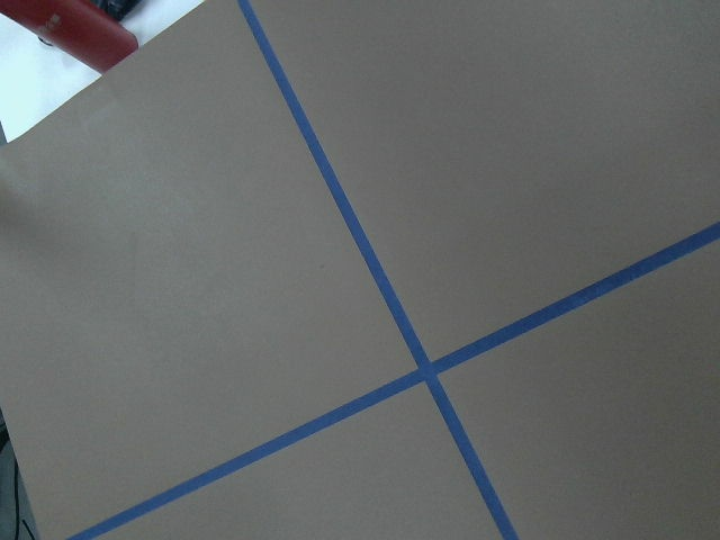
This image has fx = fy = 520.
Between the surface at (x=111, y=113) and the surface at (x=334, y=263), the distance is 28 cm.
Straight-line distance, the surface at (x=322, y=281) to the surface at (x=136, y=79): 28 cm.
Along the camera's viewing axis, the surface at (x=334, y=263) is 43 cm out.
The surface at (x=439, y=243) sits 40 cm from the camera.
